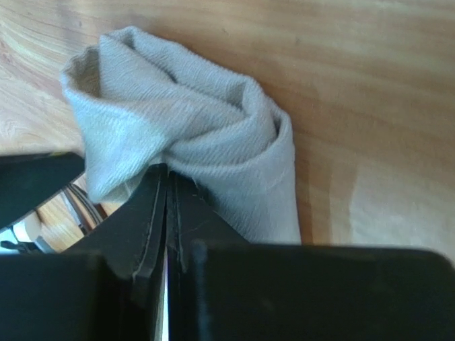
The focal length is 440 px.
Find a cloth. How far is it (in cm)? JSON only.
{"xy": [167, 109], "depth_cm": 12.0}
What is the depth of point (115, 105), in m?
0.128
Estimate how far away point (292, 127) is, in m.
0.118
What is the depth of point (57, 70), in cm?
23.2
